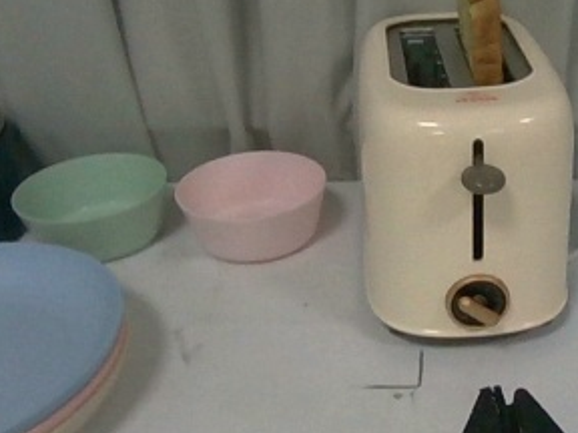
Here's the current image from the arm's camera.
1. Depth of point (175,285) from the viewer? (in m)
0.603 m
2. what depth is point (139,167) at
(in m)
0.702 m
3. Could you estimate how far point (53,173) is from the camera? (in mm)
696 mm
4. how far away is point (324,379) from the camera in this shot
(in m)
0.490 m
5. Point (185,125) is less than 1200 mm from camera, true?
yep
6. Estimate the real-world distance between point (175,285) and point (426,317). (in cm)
20.3 cm
